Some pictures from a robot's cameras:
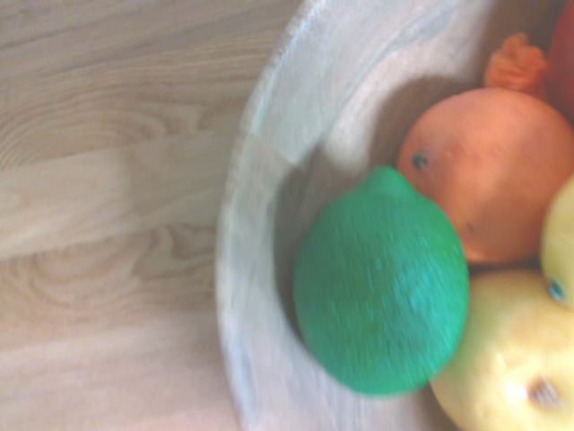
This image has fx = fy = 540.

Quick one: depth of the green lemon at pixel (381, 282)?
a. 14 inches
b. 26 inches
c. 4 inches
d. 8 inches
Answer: d
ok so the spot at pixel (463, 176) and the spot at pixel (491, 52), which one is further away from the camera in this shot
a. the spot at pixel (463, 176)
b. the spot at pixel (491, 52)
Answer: b
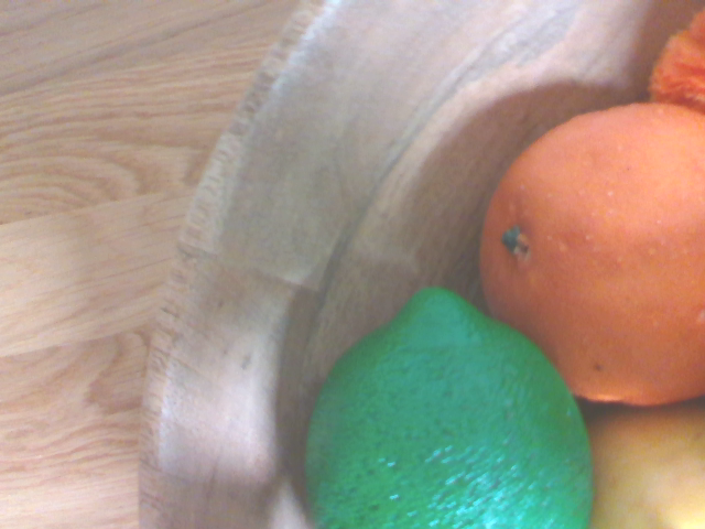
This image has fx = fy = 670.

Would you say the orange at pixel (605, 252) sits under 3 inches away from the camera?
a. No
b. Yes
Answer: a
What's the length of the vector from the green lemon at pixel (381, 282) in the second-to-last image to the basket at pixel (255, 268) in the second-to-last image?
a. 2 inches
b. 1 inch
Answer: a
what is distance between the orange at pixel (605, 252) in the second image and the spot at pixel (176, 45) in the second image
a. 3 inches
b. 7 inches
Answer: b
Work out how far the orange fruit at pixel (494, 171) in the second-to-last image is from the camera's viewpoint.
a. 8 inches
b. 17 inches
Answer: a
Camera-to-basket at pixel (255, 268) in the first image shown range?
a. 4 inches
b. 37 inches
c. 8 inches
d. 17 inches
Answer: c
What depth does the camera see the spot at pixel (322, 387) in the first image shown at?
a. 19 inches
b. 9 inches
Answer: b
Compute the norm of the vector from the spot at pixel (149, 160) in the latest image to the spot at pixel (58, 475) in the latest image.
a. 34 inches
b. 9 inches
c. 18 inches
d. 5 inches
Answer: d
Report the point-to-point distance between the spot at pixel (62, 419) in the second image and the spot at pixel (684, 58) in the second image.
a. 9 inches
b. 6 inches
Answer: a
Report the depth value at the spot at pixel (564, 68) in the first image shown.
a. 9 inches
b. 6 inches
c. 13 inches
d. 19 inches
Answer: a
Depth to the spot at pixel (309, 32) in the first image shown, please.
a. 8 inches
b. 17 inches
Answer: a
